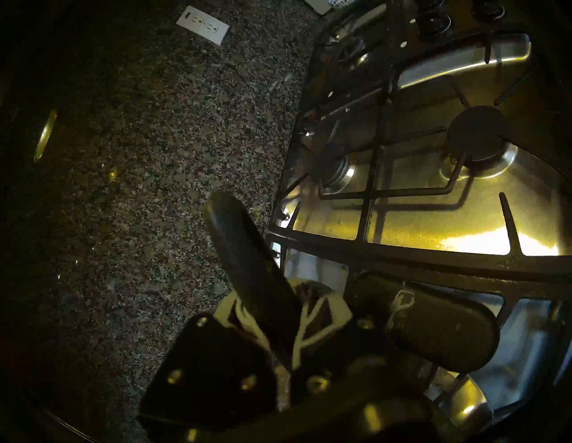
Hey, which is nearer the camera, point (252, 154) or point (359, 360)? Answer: point (359, 360)
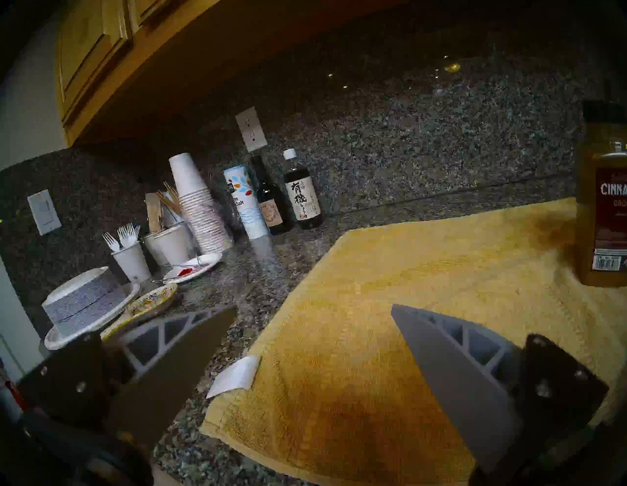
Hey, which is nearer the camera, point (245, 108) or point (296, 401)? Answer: point (296, 401)
